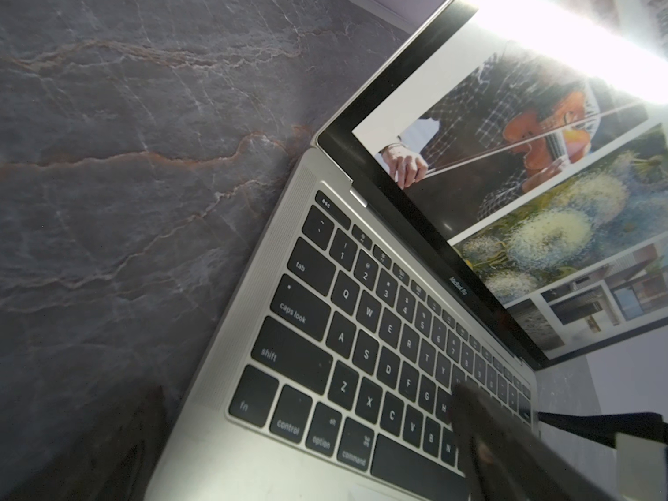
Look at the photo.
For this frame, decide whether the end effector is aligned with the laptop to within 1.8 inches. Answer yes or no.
No.
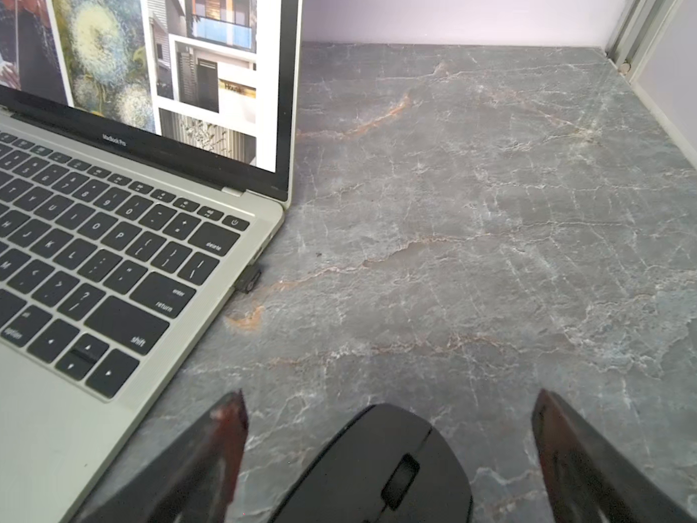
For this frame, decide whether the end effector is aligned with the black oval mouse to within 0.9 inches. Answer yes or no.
No.
